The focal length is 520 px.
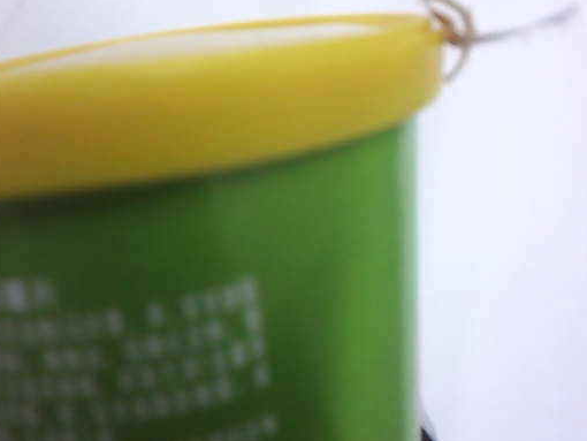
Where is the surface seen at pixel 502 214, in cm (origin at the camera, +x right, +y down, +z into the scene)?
(6.6, -0.2, 16.8)

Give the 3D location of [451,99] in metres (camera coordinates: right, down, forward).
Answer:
(0.048, -0.036, 0.158)

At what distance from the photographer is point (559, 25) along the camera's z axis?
0.531 ft

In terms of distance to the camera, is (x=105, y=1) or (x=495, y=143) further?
(x=495, y=143)

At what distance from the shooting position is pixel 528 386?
18.0 cm

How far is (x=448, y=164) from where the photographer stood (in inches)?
6.33

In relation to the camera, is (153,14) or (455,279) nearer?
(153,14)

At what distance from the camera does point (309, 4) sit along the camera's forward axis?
0.469 ft

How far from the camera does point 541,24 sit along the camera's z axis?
160 millimetres

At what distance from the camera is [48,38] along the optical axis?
130mm

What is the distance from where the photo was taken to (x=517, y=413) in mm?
180

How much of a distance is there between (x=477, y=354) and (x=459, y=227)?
1.69 inches

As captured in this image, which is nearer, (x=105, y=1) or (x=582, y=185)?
(x=105, y=1)

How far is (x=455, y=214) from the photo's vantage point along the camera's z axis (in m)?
0.164

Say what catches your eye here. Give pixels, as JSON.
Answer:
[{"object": "can", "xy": [198, 324]}]

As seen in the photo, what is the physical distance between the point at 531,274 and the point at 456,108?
2.38 inches

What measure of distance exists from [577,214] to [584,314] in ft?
0.114

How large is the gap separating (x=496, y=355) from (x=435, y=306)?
0.094ft
